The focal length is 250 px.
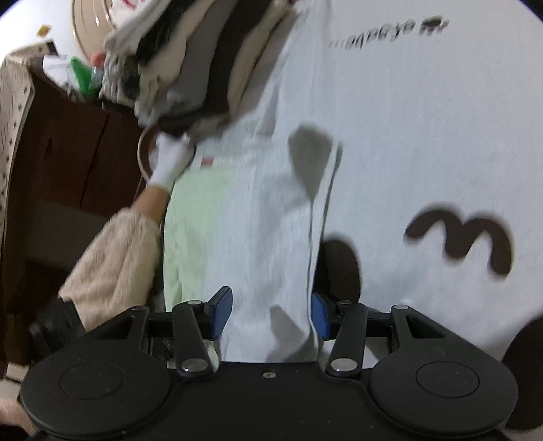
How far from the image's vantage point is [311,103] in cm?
22.7

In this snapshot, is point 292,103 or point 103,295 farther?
point 103,295

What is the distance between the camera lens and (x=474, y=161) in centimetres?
9.2

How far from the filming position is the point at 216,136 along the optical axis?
442 millimetres

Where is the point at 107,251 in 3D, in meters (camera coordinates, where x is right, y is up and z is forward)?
(-0.299, -0.031, 0.397)

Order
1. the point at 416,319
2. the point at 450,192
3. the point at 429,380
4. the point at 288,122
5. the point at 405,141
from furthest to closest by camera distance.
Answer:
the point at 288,122 → the point at 405,141 → the point at 450,192 → the point at 416,319 → the point at 429,380

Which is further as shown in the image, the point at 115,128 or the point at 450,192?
the point at 115,128

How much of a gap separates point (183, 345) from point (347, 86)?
0.230 m

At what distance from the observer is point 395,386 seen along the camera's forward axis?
4.5 cm

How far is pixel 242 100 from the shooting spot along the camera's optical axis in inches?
15.46

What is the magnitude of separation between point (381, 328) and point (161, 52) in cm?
43.1

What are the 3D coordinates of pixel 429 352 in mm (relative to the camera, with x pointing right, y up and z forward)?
(45, -33, 54)

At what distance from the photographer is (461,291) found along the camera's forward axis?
0.079m

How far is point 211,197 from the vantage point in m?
0.311

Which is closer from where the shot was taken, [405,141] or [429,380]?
[429,380]

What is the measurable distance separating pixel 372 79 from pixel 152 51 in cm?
32.3

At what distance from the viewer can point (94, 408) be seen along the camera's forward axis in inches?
1.34

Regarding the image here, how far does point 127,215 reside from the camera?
1.452 ft

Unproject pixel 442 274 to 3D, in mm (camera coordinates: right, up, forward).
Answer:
(76, -17, 89)

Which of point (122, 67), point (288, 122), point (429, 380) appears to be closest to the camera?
point (429, 380)

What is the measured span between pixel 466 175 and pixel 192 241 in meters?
0.316

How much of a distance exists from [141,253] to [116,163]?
0.467 m

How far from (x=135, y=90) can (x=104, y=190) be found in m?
0.488
